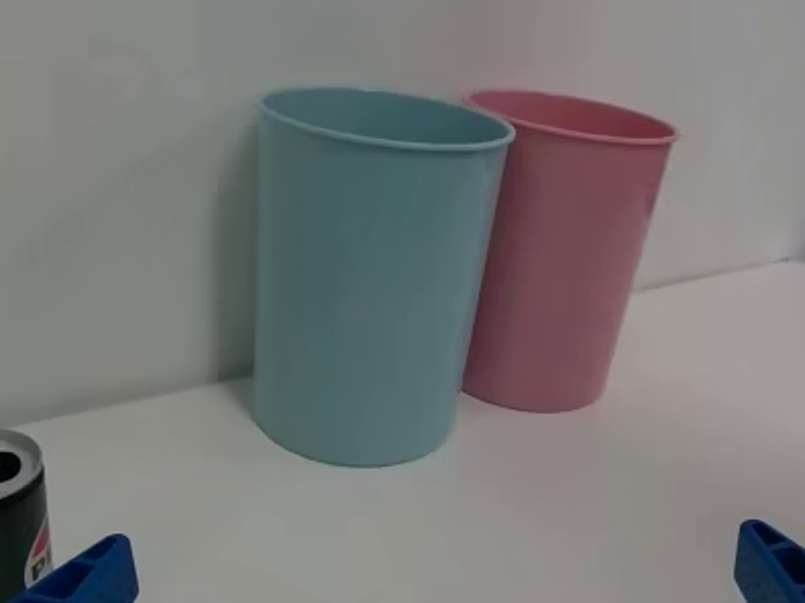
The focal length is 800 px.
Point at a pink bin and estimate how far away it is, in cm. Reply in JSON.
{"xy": [577, 202], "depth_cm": 56.6}
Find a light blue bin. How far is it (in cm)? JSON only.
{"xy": [373, 243], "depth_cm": 47.9}
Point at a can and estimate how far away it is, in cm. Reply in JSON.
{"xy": [3, 518], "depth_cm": 32.0}
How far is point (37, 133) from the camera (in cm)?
47.1
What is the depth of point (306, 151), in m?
0.46
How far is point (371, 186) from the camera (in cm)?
46.2
